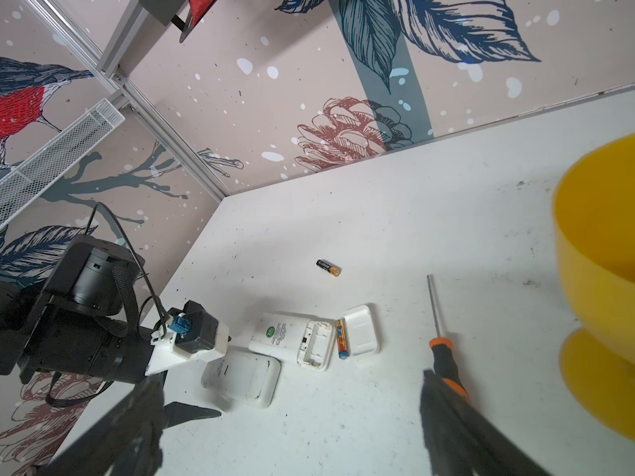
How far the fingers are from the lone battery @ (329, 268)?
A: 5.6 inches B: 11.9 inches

B: 11.9 inches

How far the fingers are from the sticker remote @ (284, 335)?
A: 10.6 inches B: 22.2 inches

A: 10.6 inches

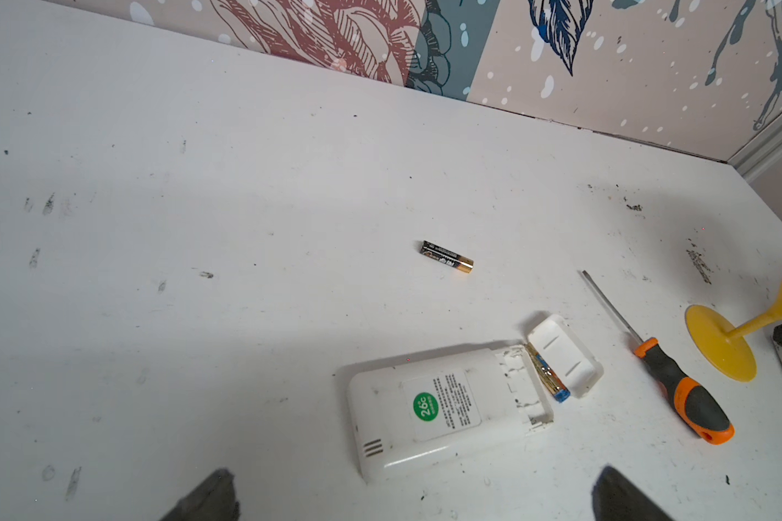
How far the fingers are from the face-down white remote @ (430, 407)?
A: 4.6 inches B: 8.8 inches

A: 4.6 inches

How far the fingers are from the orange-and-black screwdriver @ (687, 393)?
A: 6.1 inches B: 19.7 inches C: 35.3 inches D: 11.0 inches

D: 11.0 inches

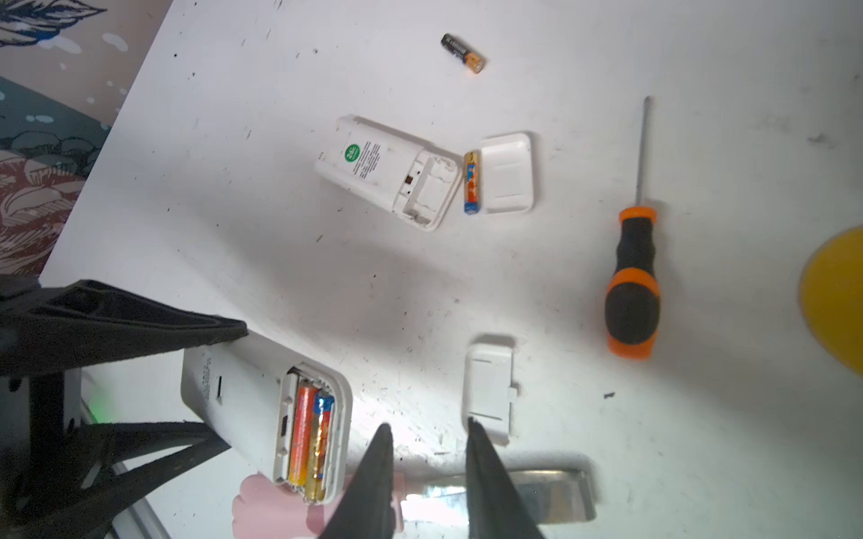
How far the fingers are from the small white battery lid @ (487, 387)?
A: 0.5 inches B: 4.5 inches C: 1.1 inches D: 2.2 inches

B: 4.5 inches

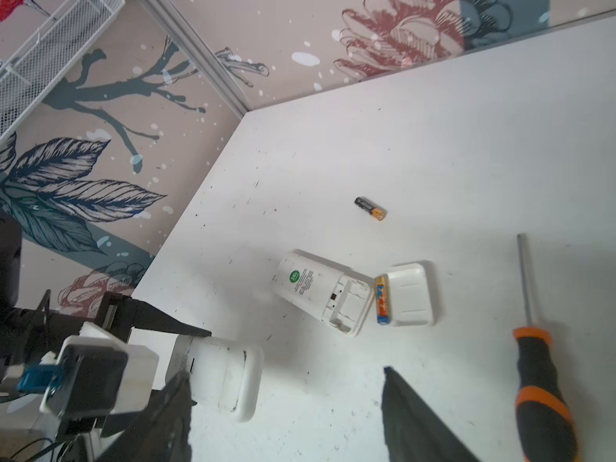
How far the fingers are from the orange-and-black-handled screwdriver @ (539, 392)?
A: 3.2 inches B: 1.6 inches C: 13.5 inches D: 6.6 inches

D: 6.6 inches

